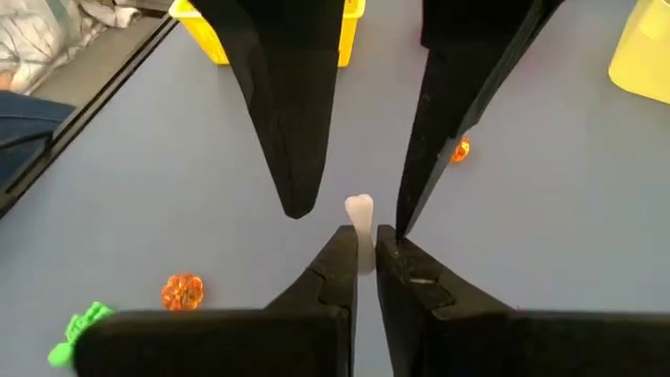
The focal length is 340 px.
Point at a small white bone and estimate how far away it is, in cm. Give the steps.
Position in the image: (359, 215)
Edge pixels: (358, 195), (362, 273)
Size in the image = √((362 − 358)² + (273 − 195)²) = 78 px
Actual size ≈ 2.5 cm
Distance from the camera = focal length × actual size ÷ size in the image = 340 × 2.5 ÷ 78 = 10.9 cm
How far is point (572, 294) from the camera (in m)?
0.191
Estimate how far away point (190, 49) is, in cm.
33.4
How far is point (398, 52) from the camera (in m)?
0.310
